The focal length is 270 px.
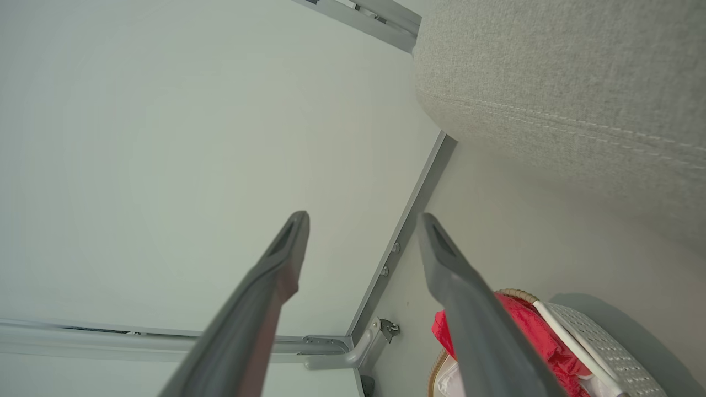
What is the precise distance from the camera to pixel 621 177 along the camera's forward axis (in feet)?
0.506

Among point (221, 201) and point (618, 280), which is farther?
point (221, 201)

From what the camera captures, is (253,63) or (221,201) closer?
(253,63)

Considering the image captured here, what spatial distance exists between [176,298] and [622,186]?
3.186 ft

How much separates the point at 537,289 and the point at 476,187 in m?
0.268

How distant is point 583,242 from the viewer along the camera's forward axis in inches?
16.59

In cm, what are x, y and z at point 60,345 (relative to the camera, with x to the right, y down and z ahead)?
(-78.4, 39.8, 67.1)

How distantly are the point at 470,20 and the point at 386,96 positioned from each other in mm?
417

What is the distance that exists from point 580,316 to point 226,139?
72.0 centimetres

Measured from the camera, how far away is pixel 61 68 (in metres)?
0.491

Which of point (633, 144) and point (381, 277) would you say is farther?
point (381, 277)

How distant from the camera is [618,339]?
0.352 metres

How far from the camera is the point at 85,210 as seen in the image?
617 mm

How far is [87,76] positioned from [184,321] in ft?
2.304

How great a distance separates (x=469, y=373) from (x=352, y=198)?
0.695 m

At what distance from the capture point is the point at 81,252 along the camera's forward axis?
0.659 m

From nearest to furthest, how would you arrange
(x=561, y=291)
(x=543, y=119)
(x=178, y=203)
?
(x=543, y=119)
(x=561, y=291)
(x=178, y=203)

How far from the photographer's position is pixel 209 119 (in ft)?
1.963

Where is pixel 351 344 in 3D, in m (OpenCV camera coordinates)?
(-0.005, 0.544, 0.992)

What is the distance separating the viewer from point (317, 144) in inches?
26.46

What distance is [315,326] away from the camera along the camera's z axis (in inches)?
37.52

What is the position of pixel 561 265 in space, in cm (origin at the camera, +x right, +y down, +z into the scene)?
(35.2, 11.5, 44.4)

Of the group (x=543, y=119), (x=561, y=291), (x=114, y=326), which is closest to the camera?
(x=543, y=119)
